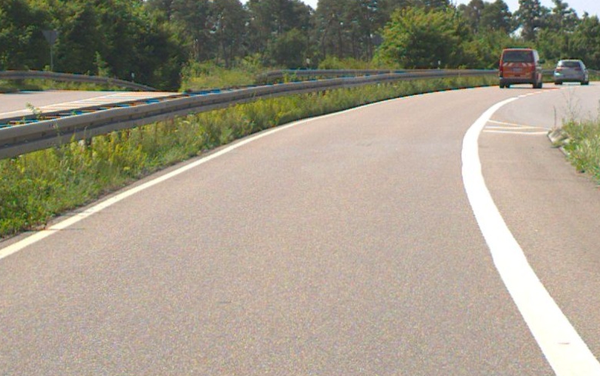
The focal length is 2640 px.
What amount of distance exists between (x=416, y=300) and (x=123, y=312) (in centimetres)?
196

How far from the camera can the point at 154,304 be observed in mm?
15902

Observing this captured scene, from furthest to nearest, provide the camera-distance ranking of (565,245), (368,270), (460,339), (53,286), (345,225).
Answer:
1. (345,225)
2. (565,245)
3. (368,270)
4. (53,286)
5. (460,339)

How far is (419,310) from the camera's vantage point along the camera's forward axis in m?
15.7

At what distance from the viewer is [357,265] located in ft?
62.1

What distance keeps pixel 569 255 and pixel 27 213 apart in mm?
4961

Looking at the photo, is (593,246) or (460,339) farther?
(593,246)

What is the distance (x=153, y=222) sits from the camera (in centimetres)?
2317

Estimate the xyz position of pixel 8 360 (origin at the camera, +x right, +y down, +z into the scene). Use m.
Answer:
(-1.42, 0.84, 12.96)

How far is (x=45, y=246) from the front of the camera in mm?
20033

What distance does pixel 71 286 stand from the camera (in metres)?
16.9

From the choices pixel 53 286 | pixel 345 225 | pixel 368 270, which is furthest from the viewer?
pixel 345 225

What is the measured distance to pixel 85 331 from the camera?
14.3 meters

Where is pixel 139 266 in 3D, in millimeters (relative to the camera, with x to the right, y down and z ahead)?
(-1121, 546, 18572)

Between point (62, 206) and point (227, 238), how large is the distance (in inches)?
87.7

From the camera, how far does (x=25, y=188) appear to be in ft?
75.0

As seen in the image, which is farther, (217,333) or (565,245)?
(565,245)

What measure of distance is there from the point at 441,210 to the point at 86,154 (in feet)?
11.4

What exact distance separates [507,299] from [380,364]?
3.67 metres

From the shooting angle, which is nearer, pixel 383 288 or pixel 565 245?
pixel 383 288

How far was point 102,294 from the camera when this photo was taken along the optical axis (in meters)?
16.5

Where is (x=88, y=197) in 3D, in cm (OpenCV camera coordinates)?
(-204, 9, 2552)

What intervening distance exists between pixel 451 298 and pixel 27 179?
705 cm
